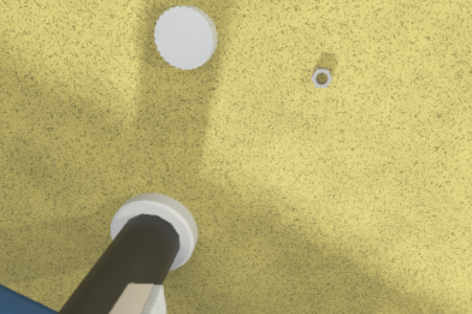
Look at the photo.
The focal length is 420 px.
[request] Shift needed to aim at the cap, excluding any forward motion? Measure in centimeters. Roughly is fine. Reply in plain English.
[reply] Jog 9 centimetres left and 3 centimetres up.
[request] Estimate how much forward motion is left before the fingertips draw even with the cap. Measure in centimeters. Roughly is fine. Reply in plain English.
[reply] Something like 29 centimetres.
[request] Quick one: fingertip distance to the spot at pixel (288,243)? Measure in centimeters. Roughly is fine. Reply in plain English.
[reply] Roughly 35 centimetres.
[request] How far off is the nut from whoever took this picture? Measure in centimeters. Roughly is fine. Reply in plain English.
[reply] Close to 37 centimetres.
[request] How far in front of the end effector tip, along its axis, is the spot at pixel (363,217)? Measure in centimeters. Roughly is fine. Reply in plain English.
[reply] About 30 centimetres along the axis.
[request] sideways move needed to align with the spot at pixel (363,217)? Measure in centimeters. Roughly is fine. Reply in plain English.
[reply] Approximately 7 centimetres right.
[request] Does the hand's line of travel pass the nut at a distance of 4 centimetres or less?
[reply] yes
